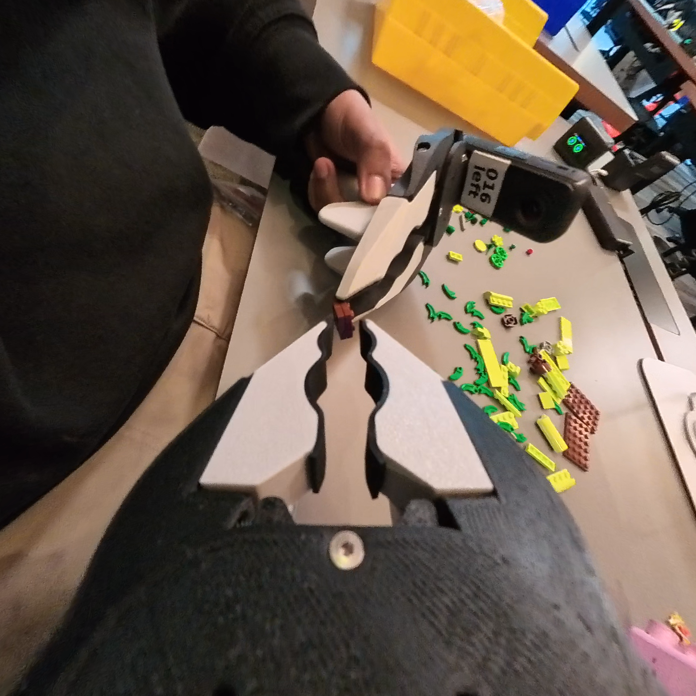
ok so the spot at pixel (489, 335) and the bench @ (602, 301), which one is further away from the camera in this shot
bench @ (602, 301)
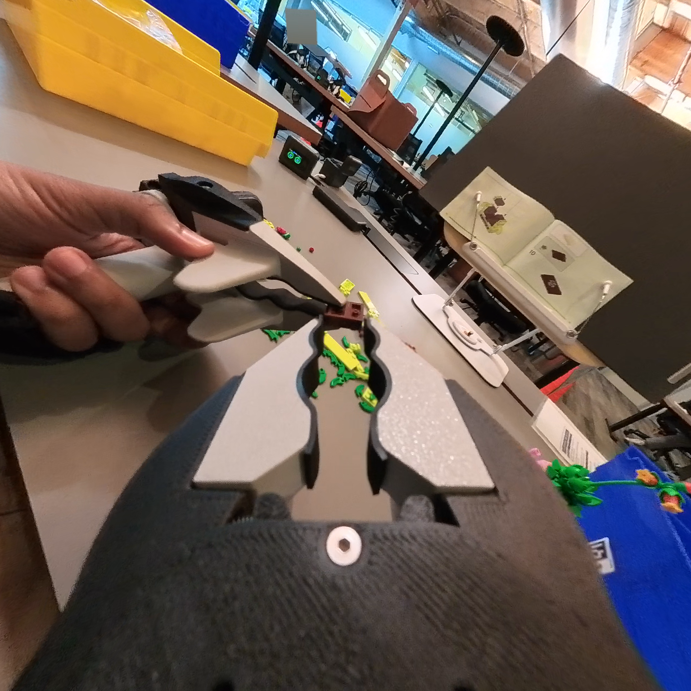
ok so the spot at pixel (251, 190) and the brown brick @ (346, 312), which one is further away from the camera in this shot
spot at pixel (251, 190)
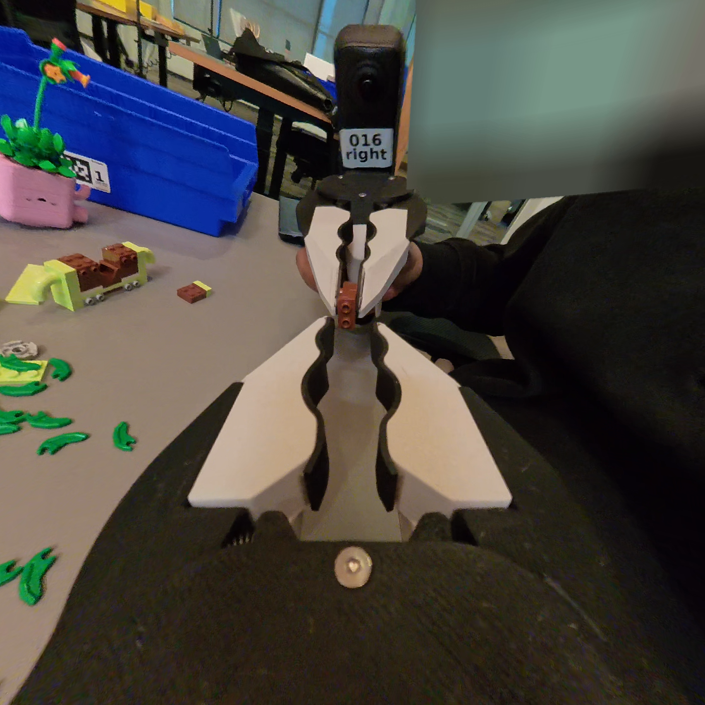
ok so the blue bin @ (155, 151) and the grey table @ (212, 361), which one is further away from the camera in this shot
blue bin
